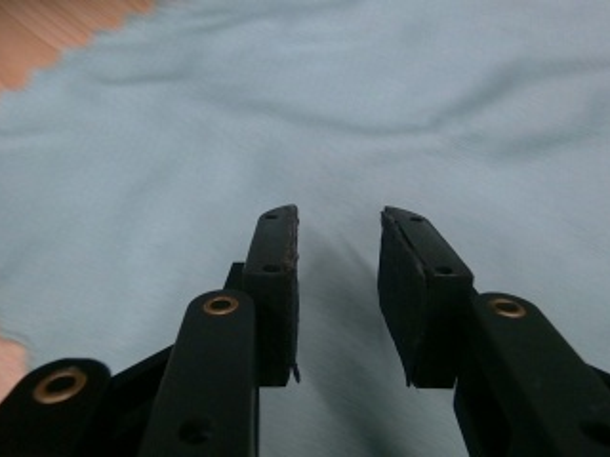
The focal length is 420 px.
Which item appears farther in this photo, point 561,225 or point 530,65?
point 530,65

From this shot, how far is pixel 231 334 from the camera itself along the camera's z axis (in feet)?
0.202

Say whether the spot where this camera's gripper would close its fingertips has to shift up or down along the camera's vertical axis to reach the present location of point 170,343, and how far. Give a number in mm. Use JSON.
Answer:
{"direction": "down", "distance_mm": 24}

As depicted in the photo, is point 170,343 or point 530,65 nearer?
point 170,343

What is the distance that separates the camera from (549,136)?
0.138 metres

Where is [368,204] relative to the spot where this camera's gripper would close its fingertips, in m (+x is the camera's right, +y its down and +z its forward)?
(0.010, -0.014, 0.013)

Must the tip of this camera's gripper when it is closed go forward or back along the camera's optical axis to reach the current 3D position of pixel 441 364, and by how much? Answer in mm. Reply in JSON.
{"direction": "back", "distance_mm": 38}

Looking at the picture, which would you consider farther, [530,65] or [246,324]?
[530,65]

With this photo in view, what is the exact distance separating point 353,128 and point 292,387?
3.30 inches

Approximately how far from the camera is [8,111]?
148mm

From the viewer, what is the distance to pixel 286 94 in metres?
0.150

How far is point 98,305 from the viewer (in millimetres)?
113

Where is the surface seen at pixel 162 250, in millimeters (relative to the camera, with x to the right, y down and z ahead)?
(-41, 6, 121)

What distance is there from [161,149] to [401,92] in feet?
0.283

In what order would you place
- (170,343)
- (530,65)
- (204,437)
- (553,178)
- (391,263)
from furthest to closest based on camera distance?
(530,65)
(553,178)
(170,343)
(391,263)
(204,437)

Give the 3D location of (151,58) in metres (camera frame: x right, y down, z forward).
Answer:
(-0.060, -0.066, 0.161)

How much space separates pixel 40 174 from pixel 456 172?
13.4cm

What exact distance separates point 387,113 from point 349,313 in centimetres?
7.2

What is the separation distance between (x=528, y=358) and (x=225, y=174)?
0.101m

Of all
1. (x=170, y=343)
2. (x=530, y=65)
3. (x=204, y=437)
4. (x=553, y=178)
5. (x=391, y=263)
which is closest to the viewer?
(x=204, y=437)

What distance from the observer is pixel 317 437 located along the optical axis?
97mm

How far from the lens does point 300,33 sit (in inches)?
6.53

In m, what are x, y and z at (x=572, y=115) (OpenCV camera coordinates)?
(0.093, -0.039, 0.142)

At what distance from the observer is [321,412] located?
9.9 centimetres

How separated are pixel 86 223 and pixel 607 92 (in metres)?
0.183

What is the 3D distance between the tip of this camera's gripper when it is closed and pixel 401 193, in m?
0.031

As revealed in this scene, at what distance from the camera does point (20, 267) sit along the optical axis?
119 millimetres
